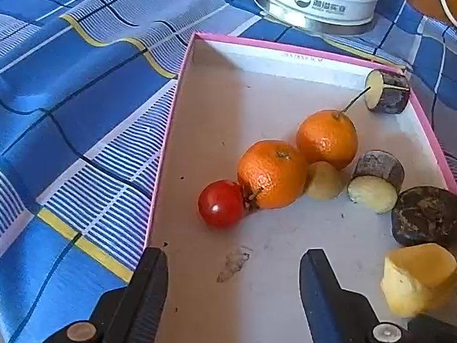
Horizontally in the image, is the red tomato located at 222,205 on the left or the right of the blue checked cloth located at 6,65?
Right.
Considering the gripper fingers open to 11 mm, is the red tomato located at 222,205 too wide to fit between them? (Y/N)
Y.
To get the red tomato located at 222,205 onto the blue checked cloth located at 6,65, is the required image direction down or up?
Up.
